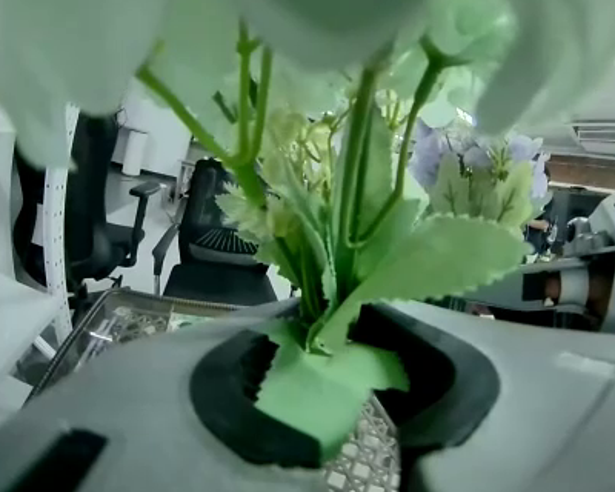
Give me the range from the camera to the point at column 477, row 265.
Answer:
7.2 centimeters
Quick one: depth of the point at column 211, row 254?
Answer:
114.7 centimeters
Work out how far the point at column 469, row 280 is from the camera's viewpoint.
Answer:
7.3 centimeters
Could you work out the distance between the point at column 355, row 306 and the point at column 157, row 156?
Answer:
407.0 centimeters
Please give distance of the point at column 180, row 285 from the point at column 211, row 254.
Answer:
23.4 centimeters
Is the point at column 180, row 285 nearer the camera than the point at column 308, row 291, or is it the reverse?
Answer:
the point at column 308, row 291
